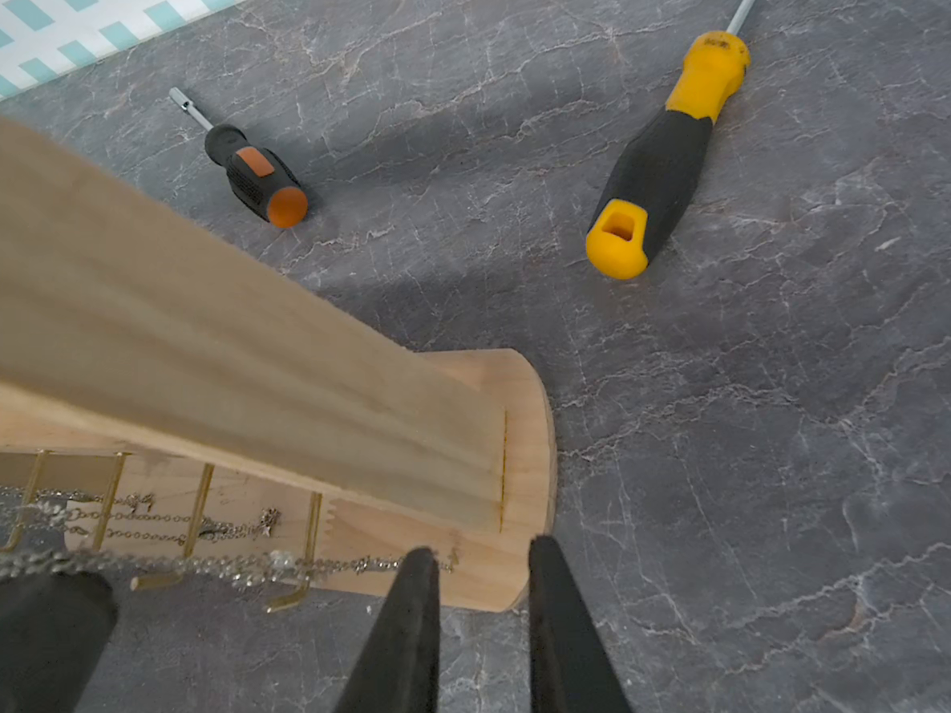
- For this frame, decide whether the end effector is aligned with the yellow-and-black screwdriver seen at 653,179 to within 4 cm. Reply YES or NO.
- NO.
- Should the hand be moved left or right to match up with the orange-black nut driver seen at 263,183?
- Left.
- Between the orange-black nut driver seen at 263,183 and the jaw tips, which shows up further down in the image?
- The jaw tips.
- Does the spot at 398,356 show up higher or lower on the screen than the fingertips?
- Higher.
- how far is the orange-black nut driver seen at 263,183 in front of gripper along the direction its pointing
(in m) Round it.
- 0.23 m.
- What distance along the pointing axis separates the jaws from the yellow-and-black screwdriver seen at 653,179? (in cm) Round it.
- 15 cm.
